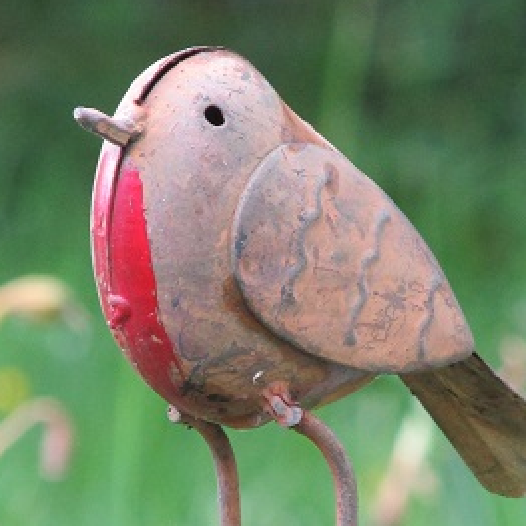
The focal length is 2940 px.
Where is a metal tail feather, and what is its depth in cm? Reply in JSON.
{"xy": [513, 437], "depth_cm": 65.7}
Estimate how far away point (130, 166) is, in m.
0.608
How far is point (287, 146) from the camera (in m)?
0.614
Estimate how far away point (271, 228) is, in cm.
60.5
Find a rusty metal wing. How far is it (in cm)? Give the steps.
Position in the image: (341, 267)
Edge pixels: (250, 180), (445, 363)
Span in the image = sqrt((445 - 250)**2 + (363 - 180)**2) = 267 px
True span ~ 5.6 cm
Distance = focal length * true span / span in the image = 2940 * 5.6 / 267 = 61.7 cm
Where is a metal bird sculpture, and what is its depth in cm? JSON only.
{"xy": [289, 277], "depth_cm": 60.5}
